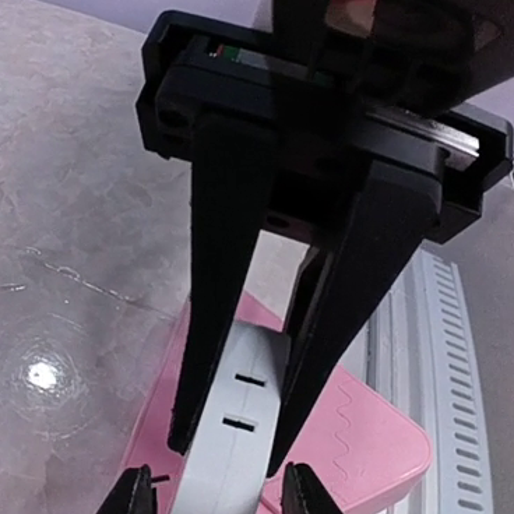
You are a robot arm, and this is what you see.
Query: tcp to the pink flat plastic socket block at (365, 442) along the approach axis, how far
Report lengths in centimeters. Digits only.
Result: 5.5
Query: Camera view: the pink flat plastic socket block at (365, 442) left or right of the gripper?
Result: right
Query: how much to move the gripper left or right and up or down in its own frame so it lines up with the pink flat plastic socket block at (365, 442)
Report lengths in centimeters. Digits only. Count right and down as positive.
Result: [5.6, 5.3]
